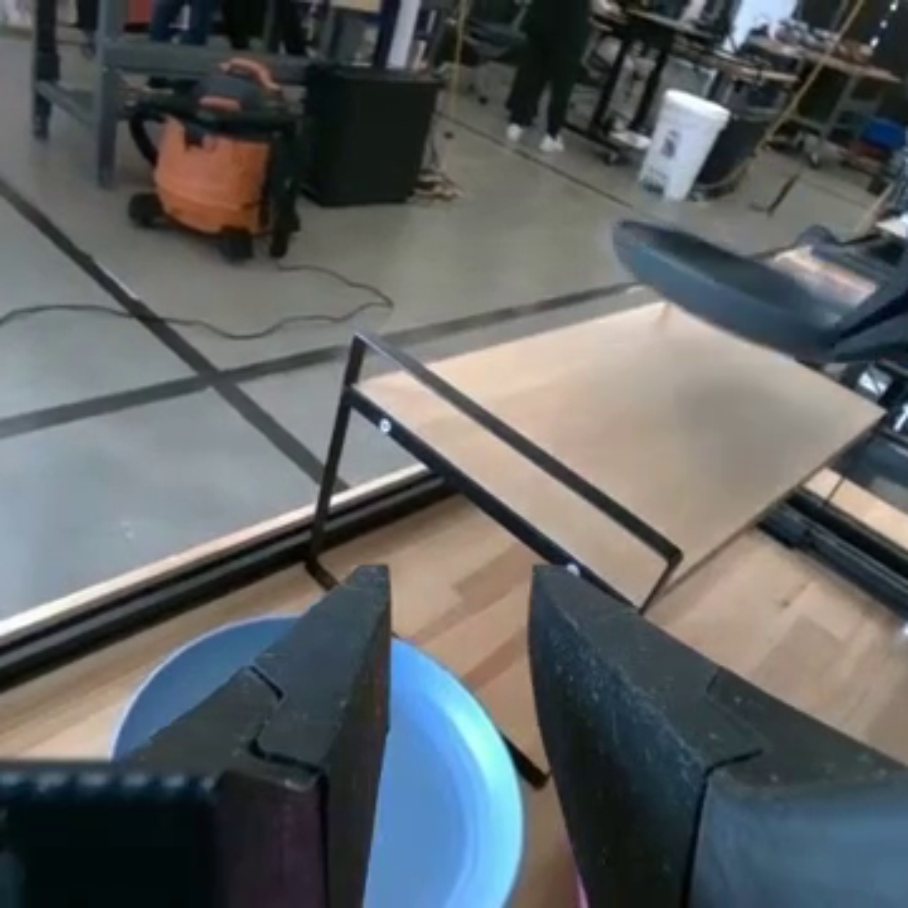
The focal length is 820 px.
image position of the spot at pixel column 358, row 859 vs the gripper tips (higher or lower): Lower.
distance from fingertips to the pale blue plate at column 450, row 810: 34.5 cm.
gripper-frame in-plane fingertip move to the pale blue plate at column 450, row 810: Right by 1.6 cm, then down by 25.4 cm.
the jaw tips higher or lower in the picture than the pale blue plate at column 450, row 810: Higher.
